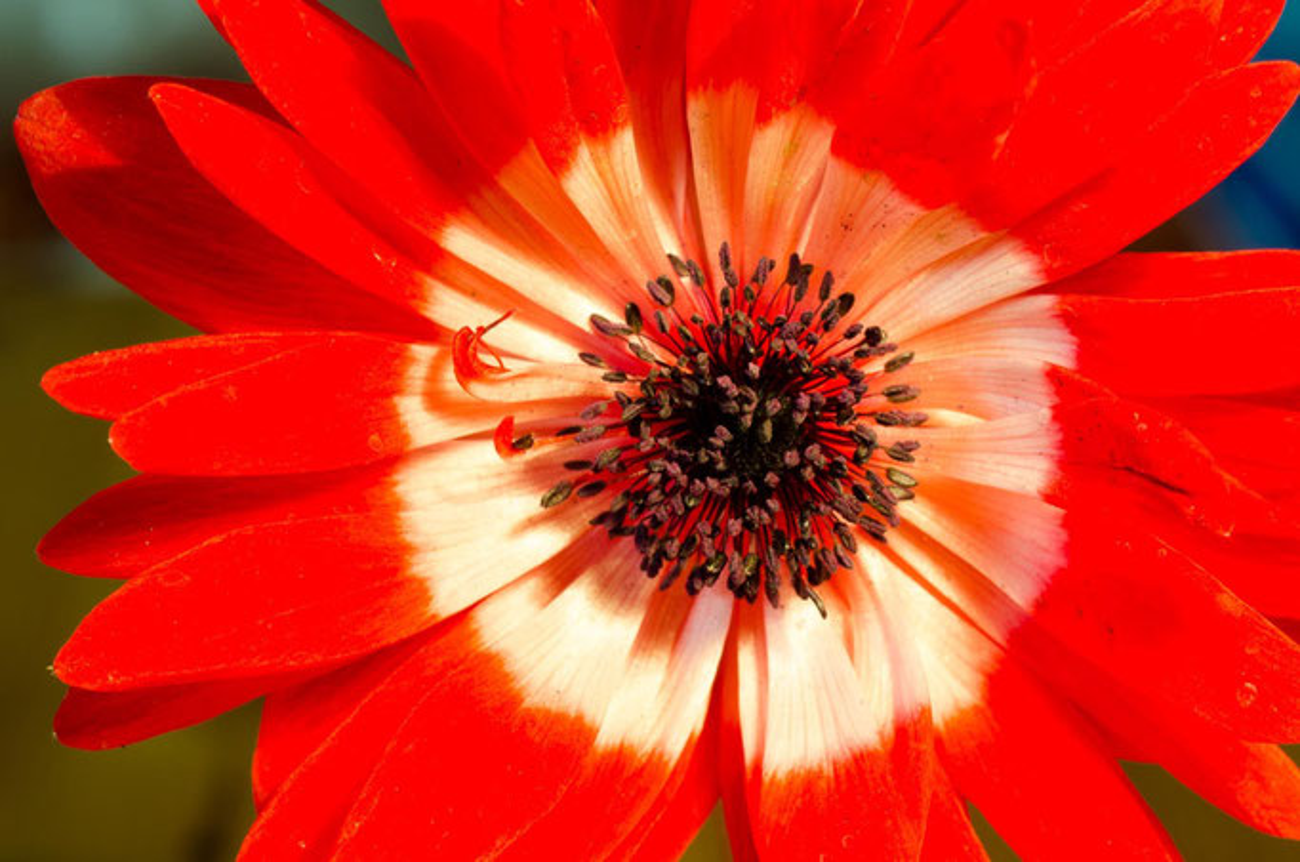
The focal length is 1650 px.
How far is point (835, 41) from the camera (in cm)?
7.4
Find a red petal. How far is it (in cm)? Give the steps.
Position in the image: (176, 216)
Opposite edges: (23, 109), (427, 334)
Size in the image = √((427 - 23)² + (334 - 109)²) = 462 px
Actual size ≈ 2.3 cm
Depth = focal length · actual size / size in the image = 1650 · 2.3 / 462 = 8.2 cm
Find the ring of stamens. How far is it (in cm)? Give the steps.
Position in the image: (744, 431)
Opposite edges: (519, 443), (919, 412)
Size in the image = √((919 - 519)² + (443 - 412)²) = 401 px
Actual size ≈ 2.0 cm
Depth = focal length · actual size / size in the image = 1650 · 2.0 / 401 = 8.2 cm
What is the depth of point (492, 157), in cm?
7.7
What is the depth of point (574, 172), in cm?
7.8
